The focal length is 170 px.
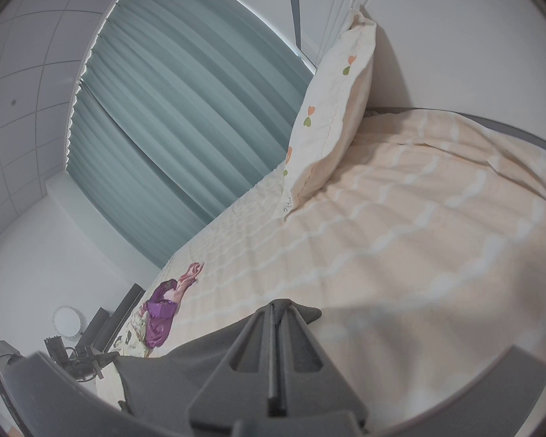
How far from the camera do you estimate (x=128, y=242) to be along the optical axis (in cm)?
221.3

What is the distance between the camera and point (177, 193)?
161.2 cm

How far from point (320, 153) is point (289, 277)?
22.6cm

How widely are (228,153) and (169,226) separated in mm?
1191

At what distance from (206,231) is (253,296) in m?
0.973

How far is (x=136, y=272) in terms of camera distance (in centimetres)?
217.3

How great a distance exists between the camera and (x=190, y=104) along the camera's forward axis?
1.133m

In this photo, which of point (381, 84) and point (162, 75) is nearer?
point (381, 84)

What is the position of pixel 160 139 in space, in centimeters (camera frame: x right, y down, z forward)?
(-104.8, -73.4, 131.3)

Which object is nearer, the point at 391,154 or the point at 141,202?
the point at 391,154

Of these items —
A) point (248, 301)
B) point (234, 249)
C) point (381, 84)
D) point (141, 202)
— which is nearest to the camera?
point (248, 301)

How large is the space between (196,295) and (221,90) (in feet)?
4.441

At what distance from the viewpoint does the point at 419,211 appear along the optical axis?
0.509 feet

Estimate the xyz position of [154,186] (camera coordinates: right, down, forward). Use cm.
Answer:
(-126.1, -33.8, 156.3)

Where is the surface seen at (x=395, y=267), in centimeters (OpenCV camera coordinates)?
(11.8, 4.6, 13.8)

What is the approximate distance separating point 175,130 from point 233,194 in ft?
2.589

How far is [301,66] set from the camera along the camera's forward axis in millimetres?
940

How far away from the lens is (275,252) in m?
0.306

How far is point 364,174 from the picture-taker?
281 millimetres

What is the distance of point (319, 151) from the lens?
30.4 cm

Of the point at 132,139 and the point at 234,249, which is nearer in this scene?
the point at 234,249

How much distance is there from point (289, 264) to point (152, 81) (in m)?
1.793

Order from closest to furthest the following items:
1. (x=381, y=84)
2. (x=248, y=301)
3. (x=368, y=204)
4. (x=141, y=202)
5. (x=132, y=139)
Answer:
(x=368, y=204) < (x=248, y=301) < (x=381, y=84) < (x=132, y=139) < (x=141, y=202)
